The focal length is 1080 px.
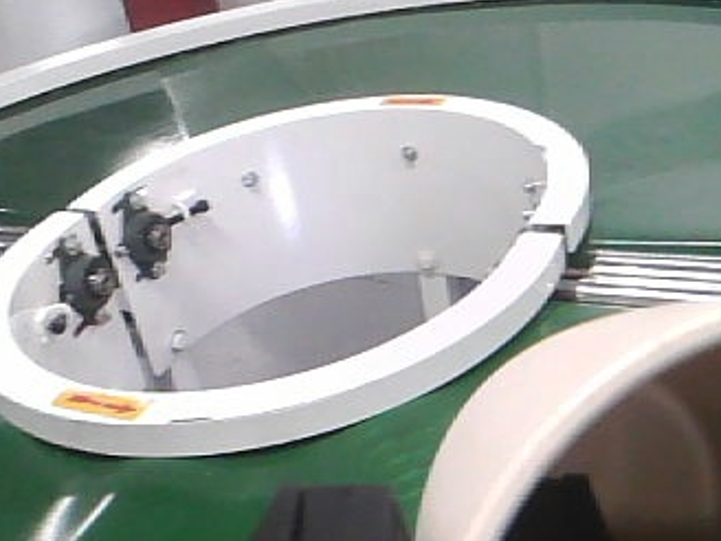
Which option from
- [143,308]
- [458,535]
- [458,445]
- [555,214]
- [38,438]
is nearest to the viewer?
[458,535]

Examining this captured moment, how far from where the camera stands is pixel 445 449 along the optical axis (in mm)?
140

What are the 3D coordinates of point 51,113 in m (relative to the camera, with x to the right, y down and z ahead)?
(-0.441, -0.226, 1.596)

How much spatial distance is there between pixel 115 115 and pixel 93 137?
7.0cm

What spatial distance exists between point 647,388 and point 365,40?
4.913 feet

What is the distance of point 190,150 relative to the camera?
4.164 ft

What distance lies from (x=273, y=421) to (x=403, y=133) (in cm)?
56.9

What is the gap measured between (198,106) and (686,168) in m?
0.71

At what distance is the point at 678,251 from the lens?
0.94 meters

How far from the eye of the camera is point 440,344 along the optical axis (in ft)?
2.66

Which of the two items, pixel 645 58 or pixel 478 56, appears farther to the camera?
pixel 478 56

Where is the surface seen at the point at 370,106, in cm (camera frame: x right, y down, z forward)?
(1.3, -19.4, 128.5)

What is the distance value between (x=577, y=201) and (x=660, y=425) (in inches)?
31.49

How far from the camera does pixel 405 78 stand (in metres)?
1.46

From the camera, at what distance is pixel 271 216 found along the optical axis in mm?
1323

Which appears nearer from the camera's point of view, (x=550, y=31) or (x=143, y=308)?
(x=143, y=308)

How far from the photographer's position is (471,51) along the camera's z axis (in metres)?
1.50

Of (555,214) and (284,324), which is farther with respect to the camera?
(284,324)

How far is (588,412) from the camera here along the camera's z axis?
94 mm

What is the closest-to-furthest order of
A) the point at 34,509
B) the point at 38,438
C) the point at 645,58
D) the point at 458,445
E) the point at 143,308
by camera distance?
the point at 458,445
the point at 34,509
the point at 38,438
the point at 143,308
the point at 645,58

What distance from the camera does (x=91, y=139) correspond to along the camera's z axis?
1.47 meters

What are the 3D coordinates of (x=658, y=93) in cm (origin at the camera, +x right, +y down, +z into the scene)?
(34.9, -20.7, 125.2)

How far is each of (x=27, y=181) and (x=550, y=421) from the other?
1.36 metres
